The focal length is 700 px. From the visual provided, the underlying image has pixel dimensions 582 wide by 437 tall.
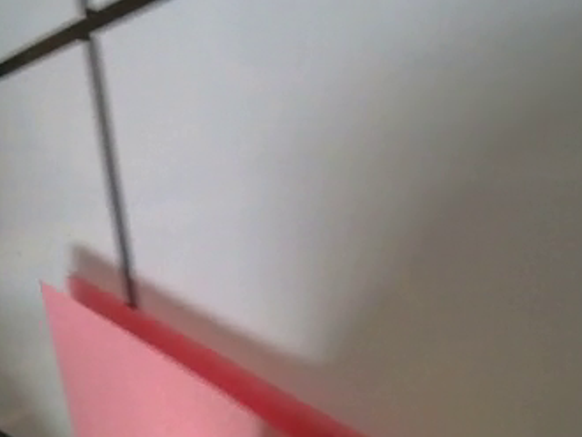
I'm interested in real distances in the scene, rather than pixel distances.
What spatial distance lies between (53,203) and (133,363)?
42 mm

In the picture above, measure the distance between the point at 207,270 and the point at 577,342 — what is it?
58 mm

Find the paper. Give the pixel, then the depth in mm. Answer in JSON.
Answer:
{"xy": [143, 406], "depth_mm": 126}

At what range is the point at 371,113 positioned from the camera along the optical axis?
0.080 m

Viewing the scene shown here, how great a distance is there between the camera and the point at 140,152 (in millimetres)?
117

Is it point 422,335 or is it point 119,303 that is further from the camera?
point 119,303

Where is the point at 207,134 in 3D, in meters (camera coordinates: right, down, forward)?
(-0.012, -0.012, 0.103)

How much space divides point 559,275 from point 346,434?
38mm

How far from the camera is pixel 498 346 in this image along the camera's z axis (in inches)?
2.87

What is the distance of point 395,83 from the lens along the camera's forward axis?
7.7 centimetres

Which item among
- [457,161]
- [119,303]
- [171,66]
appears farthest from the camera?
[119,303]

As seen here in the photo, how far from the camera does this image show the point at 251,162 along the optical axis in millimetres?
97

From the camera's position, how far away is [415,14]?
0.074m

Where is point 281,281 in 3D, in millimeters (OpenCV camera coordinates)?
(-1, 9, 96)

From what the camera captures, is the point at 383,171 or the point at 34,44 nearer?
the point at 383,171

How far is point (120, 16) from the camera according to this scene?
0.114 metres

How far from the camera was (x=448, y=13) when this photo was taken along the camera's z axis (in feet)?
0.233

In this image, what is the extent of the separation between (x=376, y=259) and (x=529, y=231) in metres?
0.020
